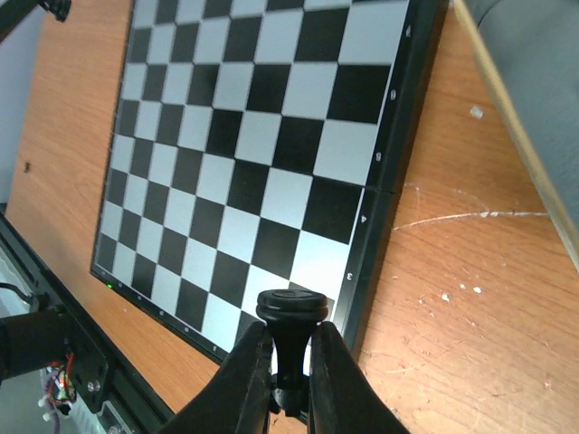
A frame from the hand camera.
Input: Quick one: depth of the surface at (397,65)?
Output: Approximately 7.0 in.
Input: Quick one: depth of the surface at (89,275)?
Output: Approximately 15.1 in.
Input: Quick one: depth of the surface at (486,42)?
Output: Approximately 6.5 in.
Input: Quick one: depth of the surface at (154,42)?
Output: Approximately 11.7 in.
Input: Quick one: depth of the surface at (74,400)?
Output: Approximately 15.3 in.
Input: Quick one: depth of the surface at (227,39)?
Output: Approximately 9.7 in.
